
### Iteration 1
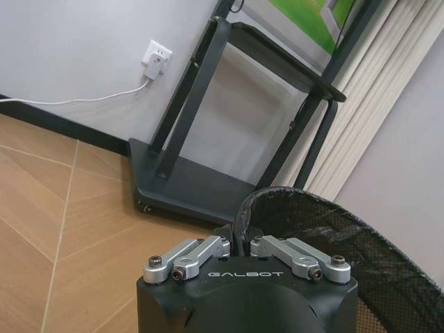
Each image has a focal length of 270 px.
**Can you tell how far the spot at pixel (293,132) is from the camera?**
The estimated depth of the spot at pixel (293,132) from the camera is 118.3 centimeters.

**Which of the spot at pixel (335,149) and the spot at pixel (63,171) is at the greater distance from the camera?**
Between the spot at pixel (335,149) and the spot at pixel (63,171), the object deeper in the scene is the spot at pixel (335,149).


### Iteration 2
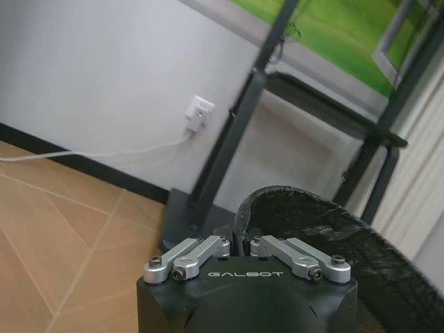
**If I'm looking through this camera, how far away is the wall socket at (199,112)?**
The distance between the lens and the wall socket at (199,112) is 99.6 centimeters.


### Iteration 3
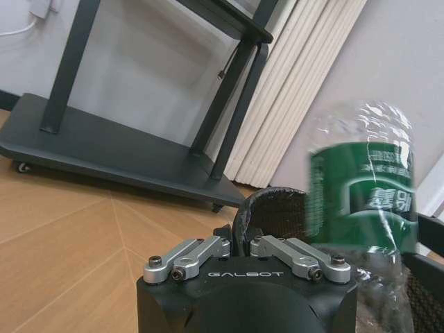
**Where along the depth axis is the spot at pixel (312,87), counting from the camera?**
The z-distance from the camera to the spot at pixel (312,87) is 123.1 centimeters.


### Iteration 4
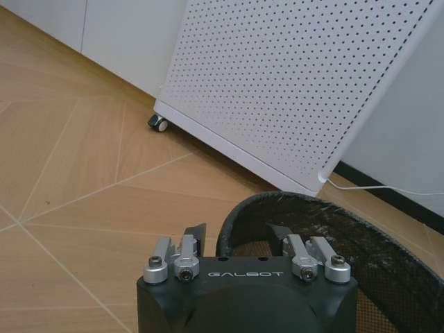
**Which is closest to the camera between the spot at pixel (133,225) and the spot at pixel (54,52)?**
Out of the spot at pixel (133,225) and the spot at pixel (54,52), closest to the camera is the spot at pixel (133,225).

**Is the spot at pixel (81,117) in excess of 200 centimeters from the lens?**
no

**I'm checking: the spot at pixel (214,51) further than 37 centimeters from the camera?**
yes

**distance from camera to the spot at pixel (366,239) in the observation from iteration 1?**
The distance between the lens and the spot at pixel (366,239) in the observation from iteration 1 is 28.3 centimeters.

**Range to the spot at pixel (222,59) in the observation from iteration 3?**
Looking through the camera, the spot at pixel (222,59) in the observation from iteration 3 is about 111.4 centimeters away.

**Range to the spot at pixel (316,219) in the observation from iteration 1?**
The spot at pixel (316,219) in the observation from iteration 1 lies at roughly 30.1 centimeters from the camera.

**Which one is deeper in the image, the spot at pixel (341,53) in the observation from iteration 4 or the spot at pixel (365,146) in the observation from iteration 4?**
Given the spot at pixel (365,146) in the observation from iteration 4 and the spot at pixel (341,53) in the observation from iteration 4, the farther one from the lens is the spot at pixel (365,146) in the observation from iteration 4.

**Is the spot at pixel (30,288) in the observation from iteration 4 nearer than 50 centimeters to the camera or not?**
yes

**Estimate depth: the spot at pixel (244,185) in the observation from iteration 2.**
The z-distance from the camera to the spot at pixel (244,185) in the observation from iteration 2 is 112.8 centimeters.

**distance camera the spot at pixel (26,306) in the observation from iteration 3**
The spot at pixel (26,306) in the observation from iteration 3 has a depth from the camera of 36.4 centimeters.

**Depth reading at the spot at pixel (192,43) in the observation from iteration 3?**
Measured from the camera, the spot at pixel (192,43) in the observation from iteration 3 is 103.6 centimeters away.

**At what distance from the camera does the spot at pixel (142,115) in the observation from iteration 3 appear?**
The spot at pixel (142,115) in the observation from iteration 3 sits 107.3 centimeters from the camera.

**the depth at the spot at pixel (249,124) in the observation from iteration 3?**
From the lens, the spot at pixel (249,124) in the observation from iteration 3 is about 116.3 centimeters away.

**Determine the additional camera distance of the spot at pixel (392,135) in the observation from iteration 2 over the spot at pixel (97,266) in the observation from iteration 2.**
Relative to the spot at pixel (97,266) in the observation from iteration 2, the spot at pixel (392,135) in the observation from iteration 2 is further back by 22.3 centimeters.

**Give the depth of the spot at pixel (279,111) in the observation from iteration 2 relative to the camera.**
The spot at pixel (279,111) in the observation from iteration 2 has a depth from the camera of 107.2 centimeters.

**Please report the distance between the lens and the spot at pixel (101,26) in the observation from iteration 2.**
Along the camera's viewing axis, the spot at pixel (101,26) in the observation from iteration 2 is 90.2 centimeters out.

